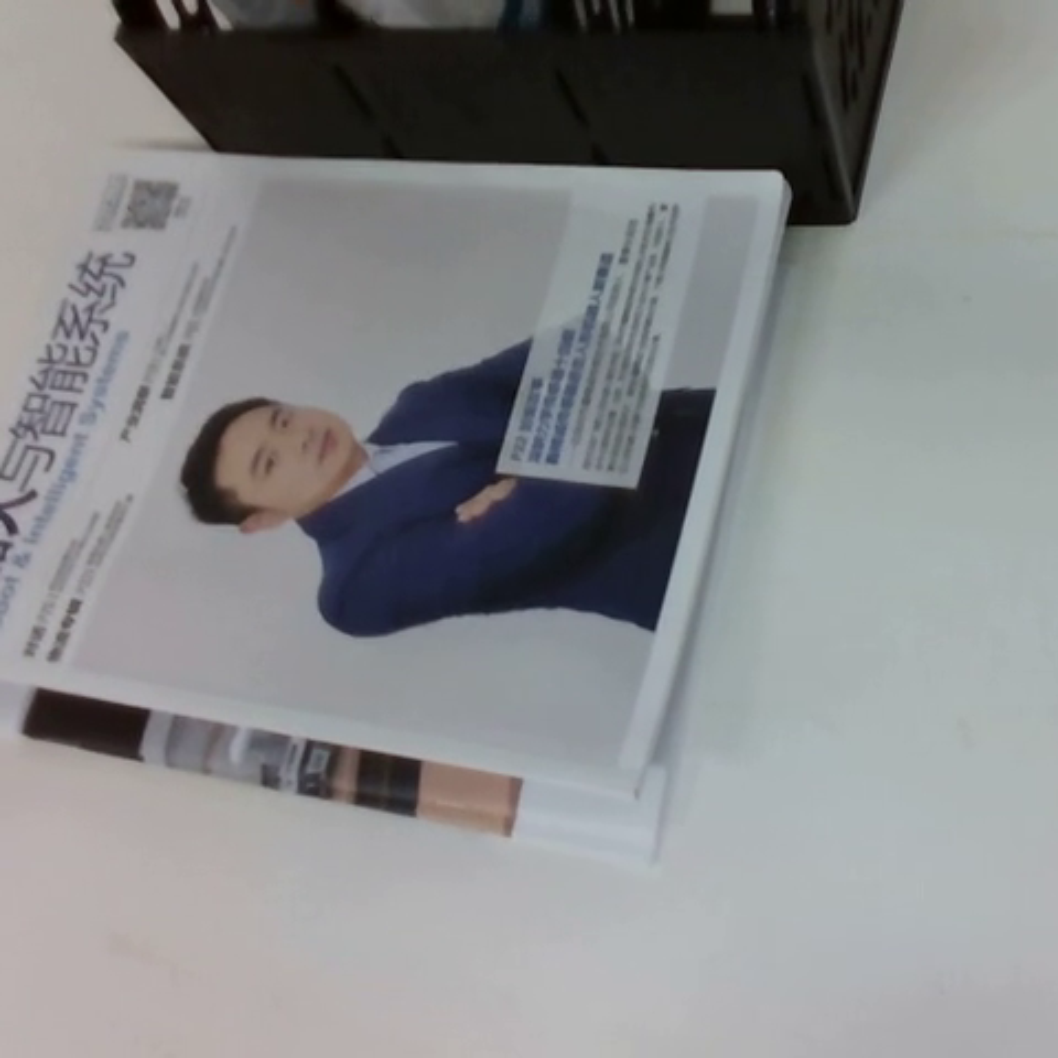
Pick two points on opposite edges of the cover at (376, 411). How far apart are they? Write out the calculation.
Actual size ≈ 21.2 cm
Endpoints: (319, 739), (420, 164)
Size in the image = √((420 − 319)² + (739 − 164)²) = 584 px
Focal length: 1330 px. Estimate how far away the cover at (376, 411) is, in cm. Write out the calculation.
Depth = focal length × actual size ÷ size in the image = 1330 × 21.2 ÷ 584 = 48.3 cm
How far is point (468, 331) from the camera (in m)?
0.465
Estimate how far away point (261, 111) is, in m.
0.483
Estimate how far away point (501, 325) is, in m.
0.461
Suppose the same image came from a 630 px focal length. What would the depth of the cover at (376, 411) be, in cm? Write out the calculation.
Depth = focal length × actual size ÷ size in the image = 630 × 21.2 ÷ 584 = 22.9 cm
